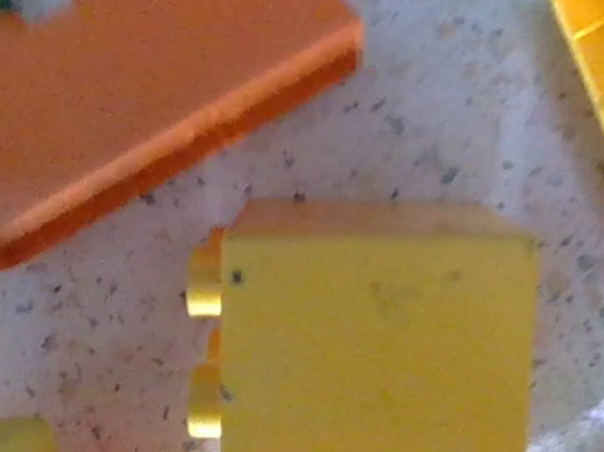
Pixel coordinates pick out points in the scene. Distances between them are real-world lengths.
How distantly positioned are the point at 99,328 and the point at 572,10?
89 mm

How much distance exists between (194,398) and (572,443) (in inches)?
2.74

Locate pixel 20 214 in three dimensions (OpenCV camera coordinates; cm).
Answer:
(-3.1, -0.1, 8.3)

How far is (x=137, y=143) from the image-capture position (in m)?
0.082

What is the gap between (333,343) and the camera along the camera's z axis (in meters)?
0.086

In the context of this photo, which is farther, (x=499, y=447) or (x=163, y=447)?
(x=163, y=447)

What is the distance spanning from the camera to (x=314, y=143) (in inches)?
4.47

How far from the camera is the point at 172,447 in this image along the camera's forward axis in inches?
4.82

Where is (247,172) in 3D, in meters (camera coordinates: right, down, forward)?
(-0.008, -0.009, 0.114)

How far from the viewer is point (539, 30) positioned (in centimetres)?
11.0

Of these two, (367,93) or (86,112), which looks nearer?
(86,112)

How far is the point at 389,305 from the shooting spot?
0.280ft

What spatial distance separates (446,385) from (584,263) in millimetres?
44

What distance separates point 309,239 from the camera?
8.5 centimetres

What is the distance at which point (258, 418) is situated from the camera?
8.8cm

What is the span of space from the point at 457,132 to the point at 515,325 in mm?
39

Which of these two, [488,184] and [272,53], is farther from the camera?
[488,184]

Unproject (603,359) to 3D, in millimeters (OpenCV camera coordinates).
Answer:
(52, 23, 119)

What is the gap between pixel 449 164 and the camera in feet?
0.373

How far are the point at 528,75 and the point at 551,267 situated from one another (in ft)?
0.105

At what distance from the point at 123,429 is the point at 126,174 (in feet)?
0.182
